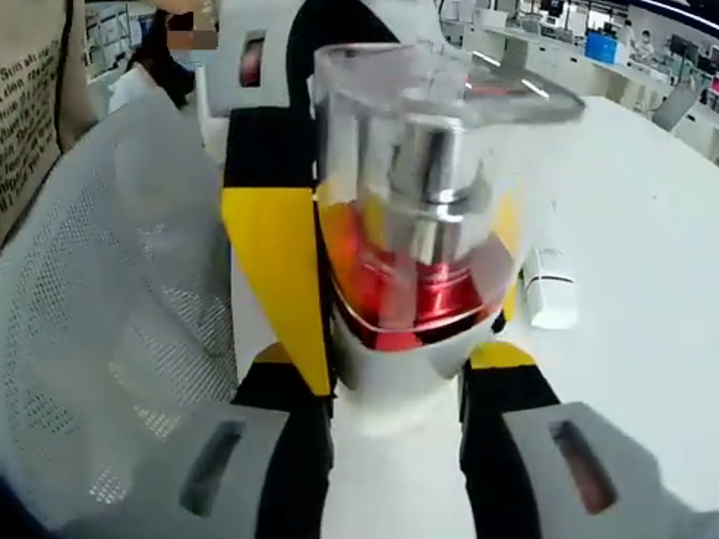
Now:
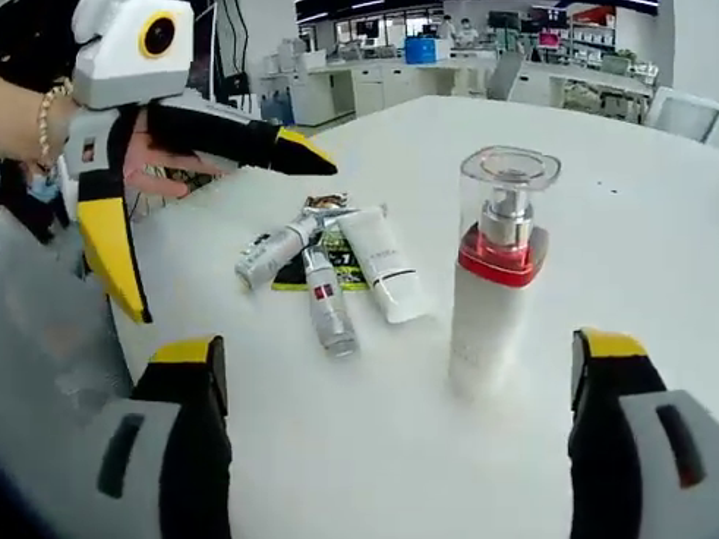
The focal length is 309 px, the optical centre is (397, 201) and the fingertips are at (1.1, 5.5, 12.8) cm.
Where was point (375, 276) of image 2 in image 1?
[537, 272]
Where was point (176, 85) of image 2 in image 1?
out of view
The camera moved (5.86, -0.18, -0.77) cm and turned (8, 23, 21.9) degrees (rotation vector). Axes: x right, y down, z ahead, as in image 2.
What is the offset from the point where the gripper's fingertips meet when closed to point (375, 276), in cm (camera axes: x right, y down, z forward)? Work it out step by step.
Match in image 1: (537, 272)
Lens distortion: too large to triangulate
Depth ≈ 26.7 cm
Right of the camera = (x − centre x) × depth / focal length = (375 − 397) × 26.7 / 309 = -1.9 cm
Down from the camera = (y − centre y) × depth / focal length = (276 − 201) × 26.7 / 309 = 6.5 cm
Offset = (right, down, depth) − fingertips = (-1.9, 6.5, 26.7) − (1.1, 5.5, 12.8) = (-3.0, 1.0, 13.9) cm
Is that point where the fingertips would close? no
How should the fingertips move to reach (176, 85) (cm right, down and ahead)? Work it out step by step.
Match in image 1: out of view, so can't triangulate
Depth ≈ 15.1 cm
Right of the camera ≈ -14.3 cm
Down from the camera ≈ -7.5 cm
Offset = (right, down, depth) − fingertips = (-14.3, -7.5, 15.1) − (1.1, 5.5, 12.8) = (-15.4, -13.0, 2.3) cm
Is that point where the fingertips would close? no
